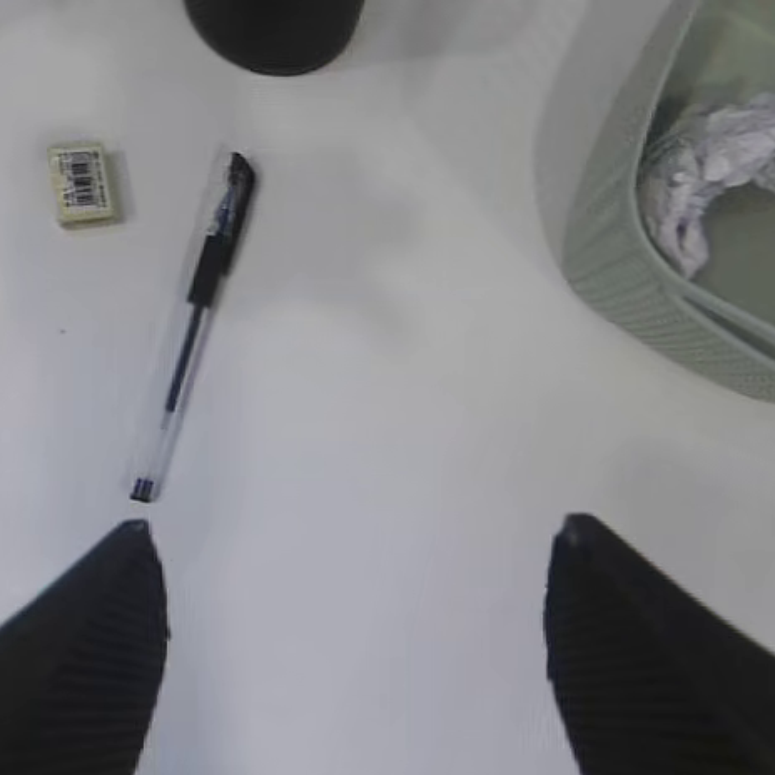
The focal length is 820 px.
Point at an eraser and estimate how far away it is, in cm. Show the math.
Location: (82, 182)
Edge pixels: (80, 143), (88, 228)
Span in pixels = √((88 - 80)² + (228 - 143)²) = 85 px
True span ≈ 3.4 cm
Distance = focal length × true span / span in pixels = 820 × 3.4 / 85 = 32.8 cm
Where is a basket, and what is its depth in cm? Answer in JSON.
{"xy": [608, 219], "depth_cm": 30.1}
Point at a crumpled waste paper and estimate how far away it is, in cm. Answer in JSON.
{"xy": [725, 159], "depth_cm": 32.1}
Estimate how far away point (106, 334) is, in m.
0.336
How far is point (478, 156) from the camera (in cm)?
37.7
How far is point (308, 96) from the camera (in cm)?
36.7
